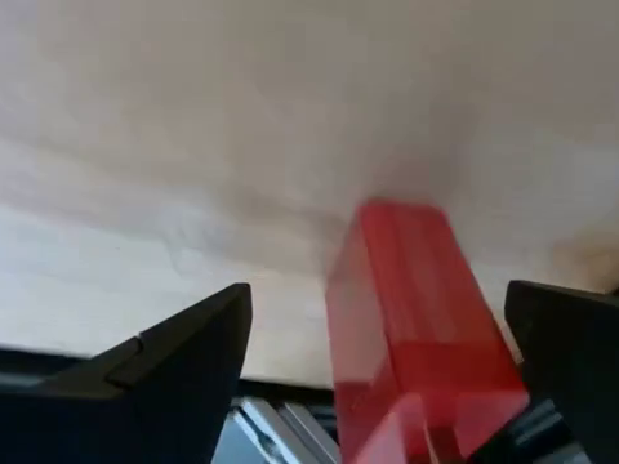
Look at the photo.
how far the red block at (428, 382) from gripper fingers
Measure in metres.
Close to 0.03 m.

